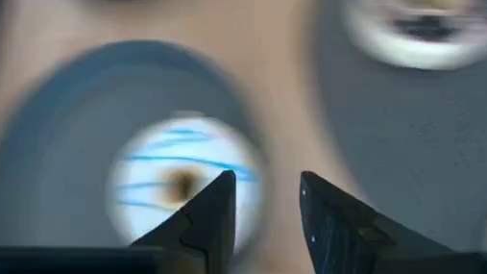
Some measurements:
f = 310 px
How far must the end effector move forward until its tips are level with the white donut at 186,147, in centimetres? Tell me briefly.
The white donut at 186,147: 7.1 centimeters.
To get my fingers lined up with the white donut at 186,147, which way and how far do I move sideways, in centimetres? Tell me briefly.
Just about 4.0 centimeters to the left.
